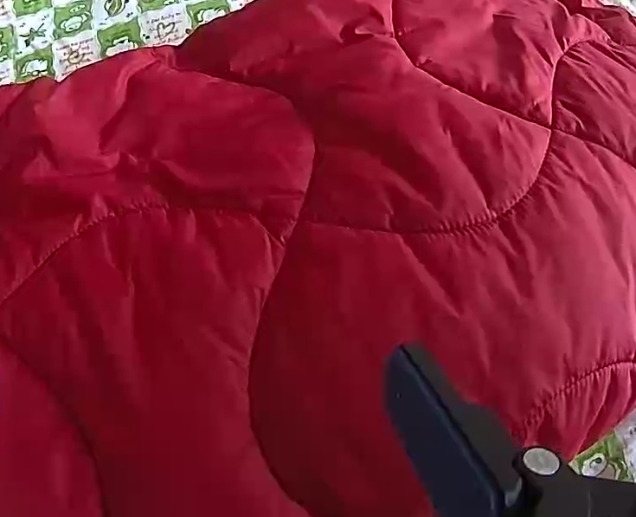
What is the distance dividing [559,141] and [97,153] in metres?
0.221

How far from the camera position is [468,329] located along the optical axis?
18.2cm

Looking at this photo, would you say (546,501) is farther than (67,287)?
No

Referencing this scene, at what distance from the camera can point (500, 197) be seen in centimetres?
20.5

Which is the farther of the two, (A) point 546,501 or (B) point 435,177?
(B) point 435,177

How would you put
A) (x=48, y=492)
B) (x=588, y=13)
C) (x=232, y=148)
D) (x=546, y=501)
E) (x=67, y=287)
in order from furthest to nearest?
(x=588, y=13)
(x=232, y=148)
(x=67, y=287)
(x=48, y=492)
(x=546, y=501)

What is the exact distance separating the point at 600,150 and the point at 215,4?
1.114ft

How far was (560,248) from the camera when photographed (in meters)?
0.193

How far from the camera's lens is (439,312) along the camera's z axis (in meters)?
0.184

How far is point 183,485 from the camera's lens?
6.54 inches

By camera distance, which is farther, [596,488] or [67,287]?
[67,287]

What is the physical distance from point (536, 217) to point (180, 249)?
14.2 centimetres

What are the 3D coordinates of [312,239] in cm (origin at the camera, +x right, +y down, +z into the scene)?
(-0.2, -0.7, 20.2)

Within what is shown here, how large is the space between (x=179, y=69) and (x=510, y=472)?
0.270m

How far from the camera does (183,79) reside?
0.271 meters

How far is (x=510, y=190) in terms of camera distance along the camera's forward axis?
0.676 feet

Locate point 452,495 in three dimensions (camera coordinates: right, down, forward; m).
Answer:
(0.025, 0.041, 0.085)

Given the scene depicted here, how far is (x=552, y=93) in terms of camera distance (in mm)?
243

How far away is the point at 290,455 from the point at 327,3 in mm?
232

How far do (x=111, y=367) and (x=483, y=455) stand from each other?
141 mm

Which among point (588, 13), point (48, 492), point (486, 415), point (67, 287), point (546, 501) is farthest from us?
point (588, 13)

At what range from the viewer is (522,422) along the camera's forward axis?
0.577 ft

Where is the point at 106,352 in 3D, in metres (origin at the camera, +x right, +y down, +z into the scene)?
(-0.076, 0.036, 0.183)
